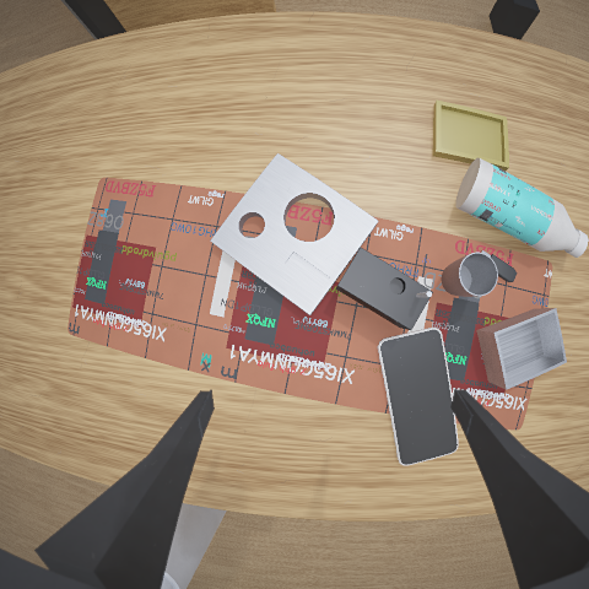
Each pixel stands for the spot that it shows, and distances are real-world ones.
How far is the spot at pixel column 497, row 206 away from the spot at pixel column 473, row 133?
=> 4.5 in
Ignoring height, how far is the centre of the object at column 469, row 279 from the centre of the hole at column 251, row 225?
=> 8.7 in
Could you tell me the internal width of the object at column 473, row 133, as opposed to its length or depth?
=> 2.3 in
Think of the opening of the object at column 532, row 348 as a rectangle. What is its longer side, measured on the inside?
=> 2.9 in
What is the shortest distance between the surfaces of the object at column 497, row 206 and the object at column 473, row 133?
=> 0.5 in
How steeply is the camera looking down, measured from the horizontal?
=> 85°
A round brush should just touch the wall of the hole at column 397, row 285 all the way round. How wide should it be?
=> 0.6 in
